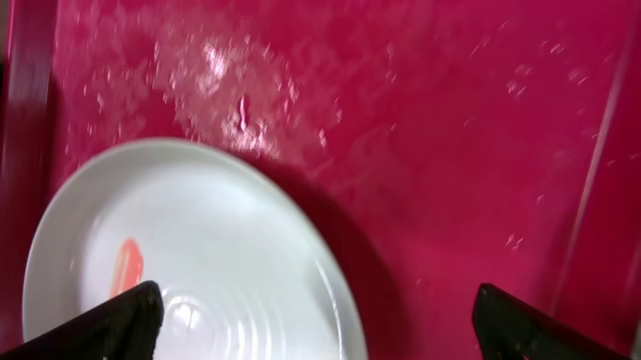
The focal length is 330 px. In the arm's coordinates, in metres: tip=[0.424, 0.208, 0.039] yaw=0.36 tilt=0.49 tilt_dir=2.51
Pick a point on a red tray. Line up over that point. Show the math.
Red tray: at (421, 130)
Spot straight below the gripper: (347, 259)
Gap right in the image ≈ 0.029 m
Gap up in the image ≈ 0.053 m
Image right, in the arm's axes = (cos(yaw), sin(yaw)) = (cos(0.36), sin(0.36)) = (0.936, 0.352)
Image up, in the arm's axes = (-sin(yaw), cos(yaw)) = (-0.352, 0.936)
Move = gap right × image right + gap up × image up = 0.029 × (0.936, 0.352) + 0.053 × (-0.352, 0.936) = (0.008, 0.060) m
Goal = tip + move = (0.424, 0.208) + (0.008, 0.060) = (0.432, 0.268) m
Length of the move = √(0.008² + 0.060²) = 0.061 m
Lined up to begin with (within 0.02 m)? 0.061 ≥ 0.02, so no
